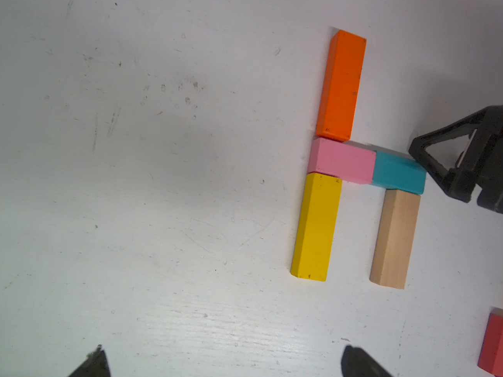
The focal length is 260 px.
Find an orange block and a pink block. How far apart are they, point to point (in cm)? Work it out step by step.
Orange block: pixel (336, 113), depth ~ 23.1 cm
Pink block: pixel (347, 162), depth ~ 23.4 cm
Difference across the image ~ 4.1 cm
Depth difference = 23.4 - 23.1 = 0.3 cm
Distance = sqrt(difference across the image**2 + depth difference**2) = sqrt(4.1**2 + 0.3**2) = 4.1 cm
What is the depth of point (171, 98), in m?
0.216
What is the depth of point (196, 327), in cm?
22.7
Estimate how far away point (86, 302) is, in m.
0.209
